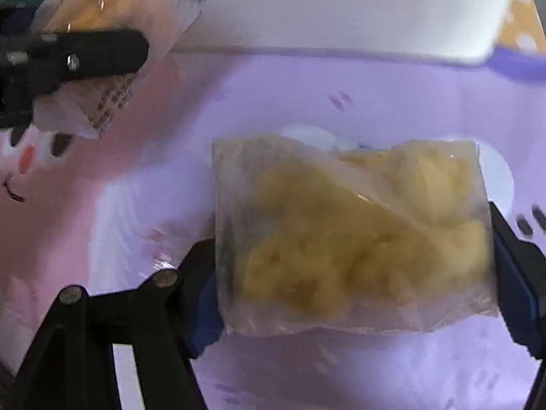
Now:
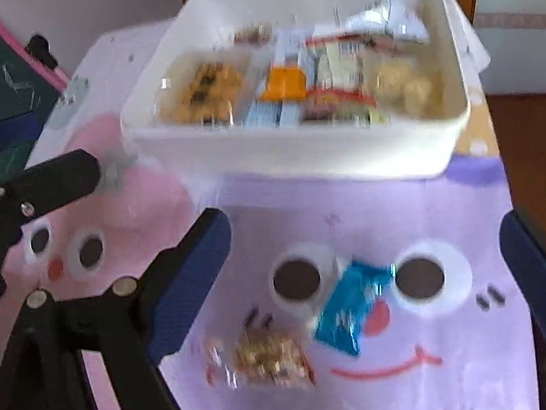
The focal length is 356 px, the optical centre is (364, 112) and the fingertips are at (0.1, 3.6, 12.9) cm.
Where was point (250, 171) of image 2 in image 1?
[250, 38]
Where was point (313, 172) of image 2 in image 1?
[323, 44]
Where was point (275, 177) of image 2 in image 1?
[278, 47]
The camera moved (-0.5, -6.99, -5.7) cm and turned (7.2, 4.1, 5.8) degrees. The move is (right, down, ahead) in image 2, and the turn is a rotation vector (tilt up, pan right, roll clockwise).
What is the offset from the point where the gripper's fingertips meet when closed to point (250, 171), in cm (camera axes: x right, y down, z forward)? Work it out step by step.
In image 1: (250, 38)
Lens distortion: too large to triangulate
Estimated depth ~ 32.0 cm
Right of the camera ~ -10.7 cm
Down from the camera ~ 5.6 cm
From the fingertips = (right, down, depth) - fingertips = (-10.7, 5.6, 32.0) - (0.1, 3.6, 12.9) = (-10.8, 2.0, 19.1) cm
Between the fingers? no
